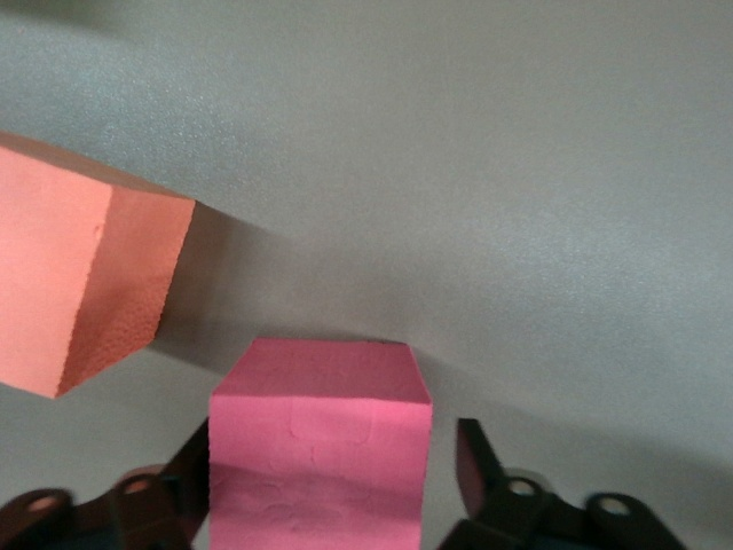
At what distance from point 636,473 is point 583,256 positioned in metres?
0.10

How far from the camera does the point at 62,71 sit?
16.1cm

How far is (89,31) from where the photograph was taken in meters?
0.16

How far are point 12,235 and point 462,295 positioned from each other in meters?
0.14

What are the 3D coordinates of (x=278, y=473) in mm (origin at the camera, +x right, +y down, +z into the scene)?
(-25, 53, 121)

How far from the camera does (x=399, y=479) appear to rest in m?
0.12

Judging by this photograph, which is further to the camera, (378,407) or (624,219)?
(624,219)

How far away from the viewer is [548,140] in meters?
0.17

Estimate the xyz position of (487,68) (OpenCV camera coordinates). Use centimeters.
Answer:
(4.4, -7.9, 16.4)

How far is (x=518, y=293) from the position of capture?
177mm

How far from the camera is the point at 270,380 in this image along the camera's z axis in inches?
5.18

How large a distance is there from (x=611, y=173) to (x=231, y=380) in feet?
0.51

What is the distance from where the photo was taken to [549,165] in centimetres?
17.0

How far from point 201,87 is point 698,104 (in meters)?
0.19

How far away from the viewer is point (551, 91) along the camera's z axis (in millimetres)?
166

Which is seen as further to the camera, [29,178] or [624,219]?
[624,219]

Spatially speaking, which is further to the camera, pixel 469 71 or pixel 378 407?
pixel 469 71
